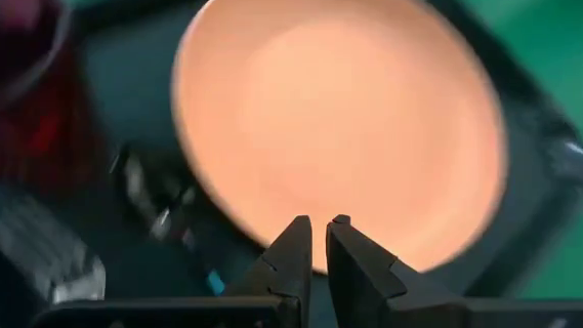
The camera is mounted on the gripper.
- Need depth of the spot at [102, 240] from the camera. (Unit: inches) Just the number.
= 8.2
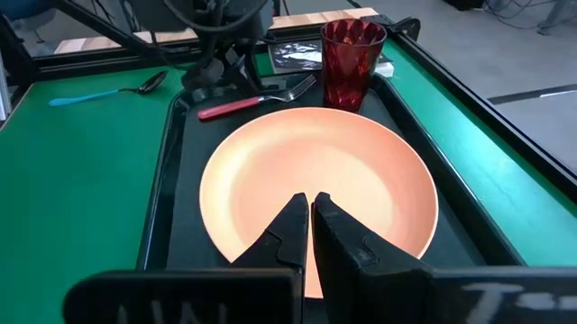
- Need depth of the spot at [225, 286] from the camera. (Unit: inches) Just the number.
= 1.4
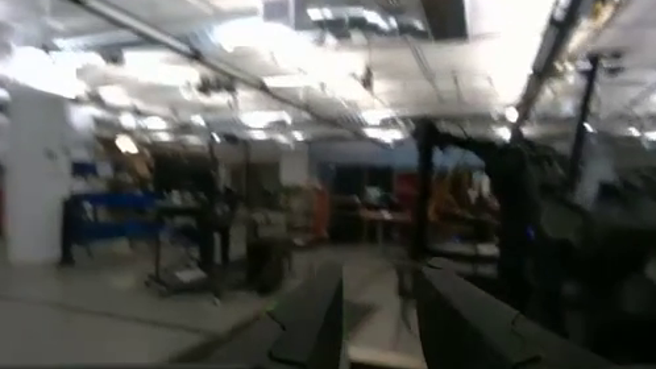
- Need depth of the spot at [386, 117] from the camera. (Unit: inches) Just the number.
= 219.0
